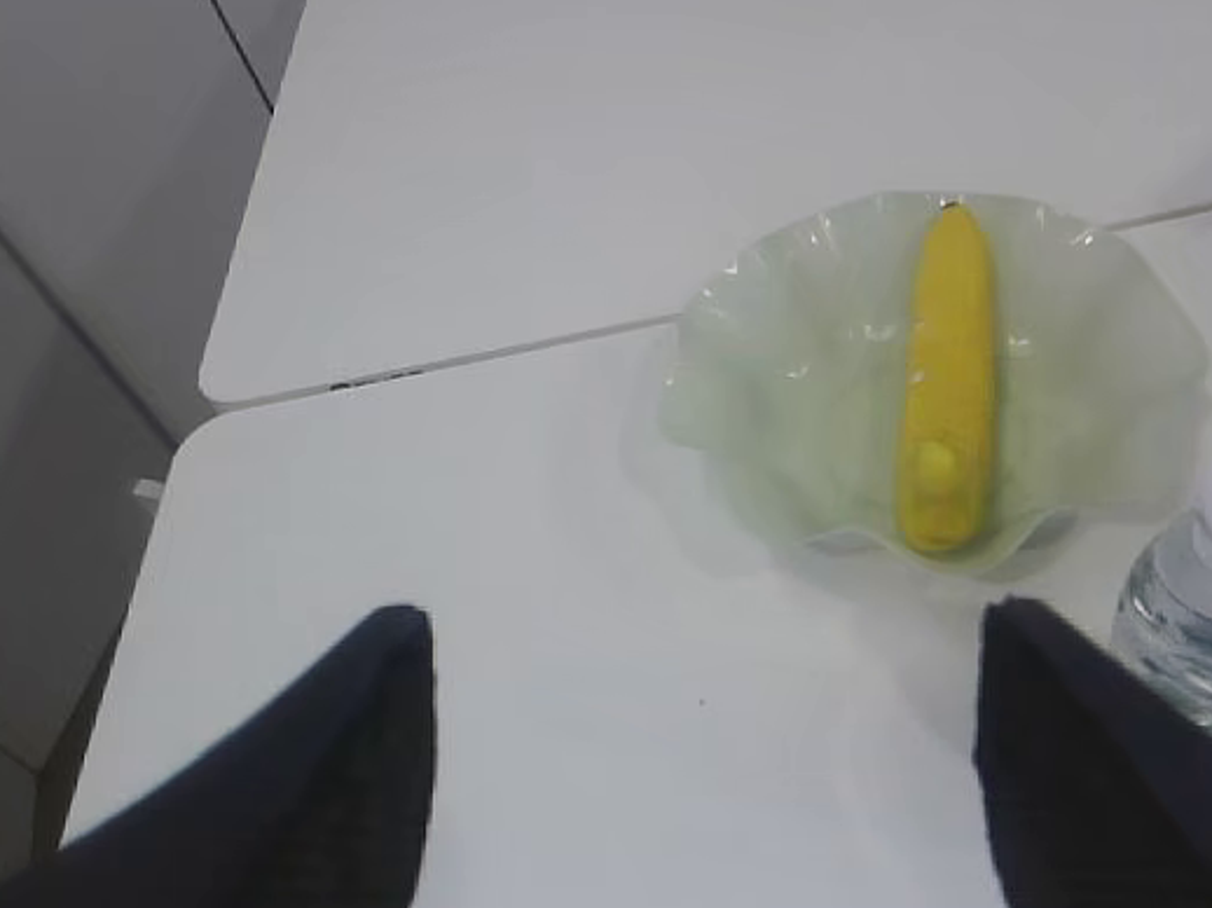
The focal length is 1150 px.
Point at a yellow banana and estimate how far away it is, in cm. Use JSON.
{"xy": [951, 384], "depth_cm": 47.7}
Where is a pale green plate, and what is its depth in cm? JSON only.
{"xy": [754, 399], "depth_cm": 52.3}
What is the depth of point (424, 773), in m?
0.116
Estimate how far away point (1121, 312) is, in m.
0.488
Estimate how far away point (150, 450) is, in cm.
148.1
